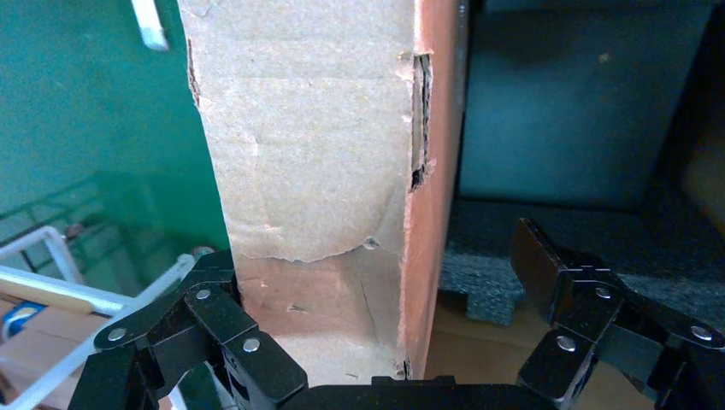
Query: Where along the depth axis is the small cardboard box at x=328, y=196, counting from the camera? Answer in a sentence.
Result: The small cardboard box at x=328, y=196 sits about 0.105 m away.
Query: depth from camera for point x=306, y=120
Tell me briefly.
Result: Roughly 0.097 m.
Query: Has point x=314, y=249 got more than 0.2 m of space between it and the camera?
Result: no
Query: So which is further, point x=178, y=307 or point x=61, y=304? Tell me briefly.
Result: Point x=61, y=304, by depth.
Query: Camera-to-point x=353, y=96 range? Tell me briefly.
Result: Looks like 0.092 m.
